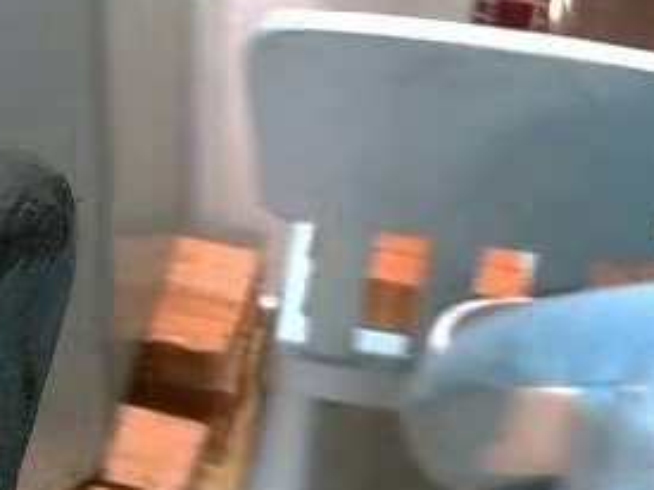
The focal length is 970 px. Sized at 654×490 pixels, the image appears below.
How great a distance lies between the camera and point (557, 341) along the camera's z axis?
1.322 ft

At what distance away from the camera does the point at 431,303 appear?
2.707 ft

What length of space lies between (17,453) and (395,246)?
0.70m

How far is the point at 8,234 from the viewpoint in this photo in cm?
8.2

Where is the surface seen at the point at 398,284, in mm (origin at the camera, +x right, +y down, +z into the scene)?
(60, 32, 815)

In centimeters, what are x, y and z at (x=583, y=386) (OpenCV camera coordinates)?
(10.2, 5.5, 38.7)

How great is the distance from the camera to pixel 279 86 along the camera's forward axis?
26.74 inches

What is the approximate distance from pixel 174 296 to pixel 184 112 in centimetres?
20.3

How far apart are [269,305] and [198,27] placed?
1.172 ft

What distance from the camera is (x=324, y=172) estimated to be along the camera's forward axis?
0.73 meters

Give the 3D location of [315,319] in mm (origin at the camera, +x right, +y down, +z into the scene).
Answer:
(-11, 65, 852)

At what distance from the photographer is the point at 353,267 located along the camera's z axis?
80.3 centimetres

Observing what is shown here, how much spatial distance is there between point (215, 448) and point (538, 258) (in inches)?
16.68

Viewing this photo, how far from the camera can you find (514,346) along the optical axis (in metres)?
0.42

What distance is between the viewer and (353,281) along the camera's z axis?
0.81 metres

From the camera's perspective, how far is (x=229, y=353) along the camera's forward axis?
102.3 centimetres
